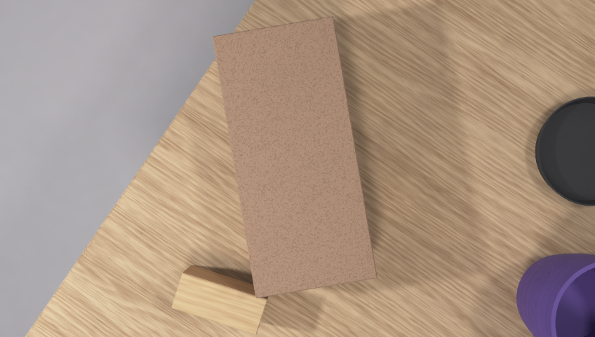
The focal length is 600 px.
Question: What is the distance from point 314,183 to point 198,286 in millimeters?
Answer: Approximately 131 mm

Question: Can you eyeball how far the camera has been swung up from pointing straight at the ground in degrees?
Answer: Approximately 1 degree

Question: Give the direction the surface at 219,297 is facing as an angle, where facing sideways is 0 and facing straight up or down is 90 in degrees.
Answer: Approximately 90 degrees

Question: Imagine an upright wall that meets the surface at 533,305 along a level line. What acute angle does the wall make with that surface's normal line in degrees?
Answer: Approximately 86 degrees

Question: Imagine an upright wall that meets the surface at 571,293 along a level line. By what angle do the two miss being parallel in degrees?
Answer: Approximately 90 degrees

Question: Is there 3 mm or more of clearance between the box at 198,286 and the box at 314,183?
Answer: Yes

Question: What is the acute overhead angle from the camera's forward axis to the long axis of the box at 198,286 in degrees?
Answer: Approximately 72 degrees

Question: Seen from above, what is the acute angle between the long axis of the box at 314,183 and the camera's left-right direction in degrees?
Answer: Approximately 80 degrees

